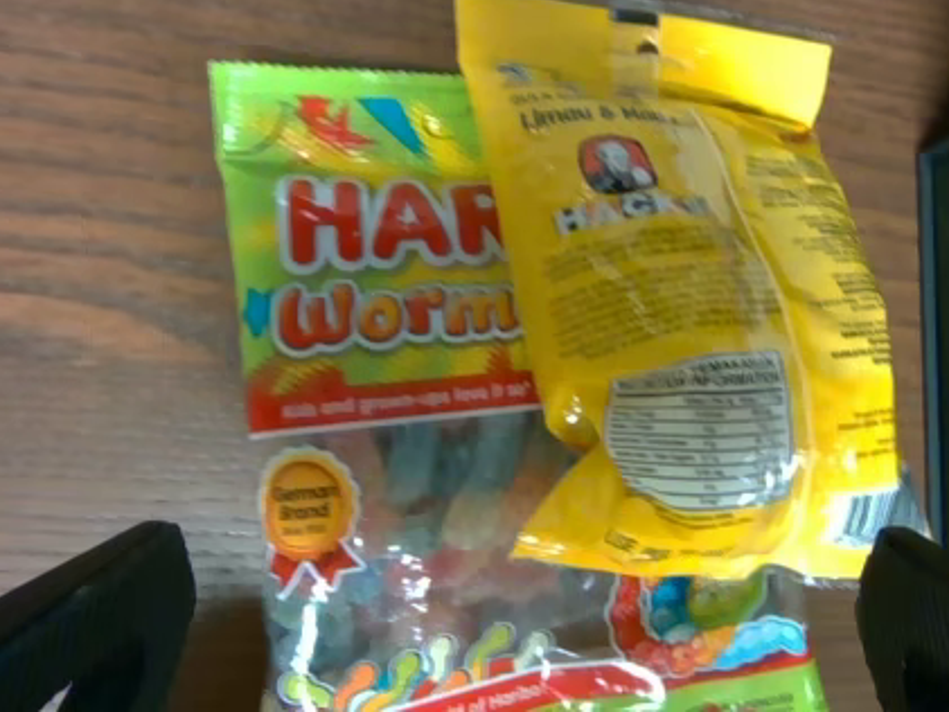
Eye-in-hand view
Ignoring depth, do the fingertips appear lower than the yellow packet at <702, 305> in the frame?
Yes.

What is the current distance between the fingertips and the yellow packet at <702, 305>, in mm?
The fingertips are 75 millimetres from the yellow packet at <702, 305>.

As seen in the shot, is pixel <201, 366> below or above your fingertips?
Pixel <201, 366> appears above the fingertips in the shot.

